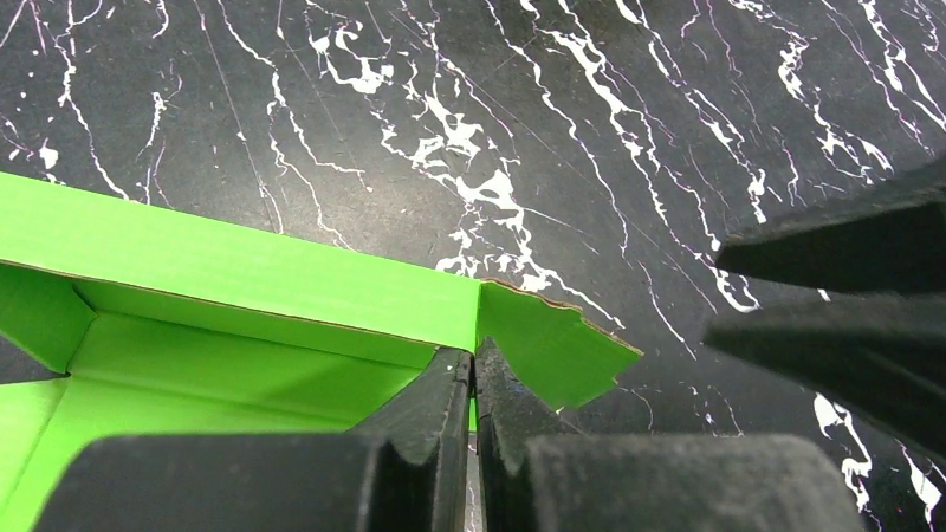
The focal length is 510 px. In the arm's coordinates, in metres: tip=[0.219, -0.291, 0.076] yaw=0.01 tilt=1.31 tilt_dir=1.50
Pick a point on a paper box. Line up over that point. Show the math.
Paper box: at (218, 328)
Going straight down, the gripper lands at: (429, 391)
Gap right in the image ~ -0.079 m
Gap up in the image ~ 0.016 m
Image right, in the arm's axes = (cos(yaw), sin(yaw)) = (cos(0.01), sin(0.01)) = (1.000, 0.010)
Image up, in the arm's axes = (-sin(yaw), cos(yaw)) = (-0.010, 1.000)
Move = gap right * image right + gap up * image up = -0.079 * (1.000, 0.010) + 0.016 * (-0.010, 1.000) = (-0.079, 0.015) m
Goal = tip + move = (0.219, -0.291) + (-0.079, 0.015) = (0.140, -0.276) m
Distance to move = sqrt((-0.079)**2 + 0.015**2) = 0.080 m
Lined up to begin with (within 0.02 m)? 0.080 >= 0.02, so no
